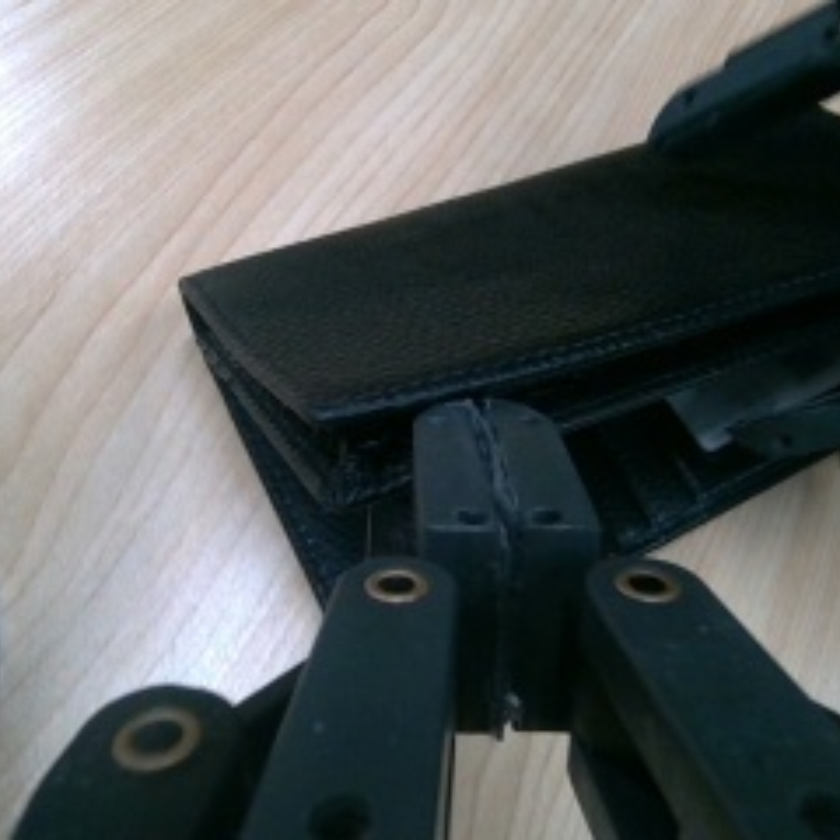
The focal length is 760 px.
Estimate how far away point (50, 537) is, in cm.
15.5
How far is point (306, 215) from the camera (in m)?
0.204
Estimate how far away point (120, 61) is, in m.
0.225
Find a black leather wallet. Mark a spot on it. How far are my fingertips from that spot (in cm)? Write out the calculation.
Where the fingertips would meet: pixel (464, 470), depth ≈ 11.4 cm
Black leather wallet: pixel (649, 271), depth ≈ 13.6 cm
Forward = object depth - fingertip depth = 13.6 - 11.4 = 2.2 cm
Right of the fingertips ≈ 3.5 cm
Down from the fingertips ≈ -3.4 cm
Total distance = sqrt(forward^2 + right^2 + down^2) = sqrt(2.2^2 + 3.5^2 + (-3.4)^2) = 5.4 cm
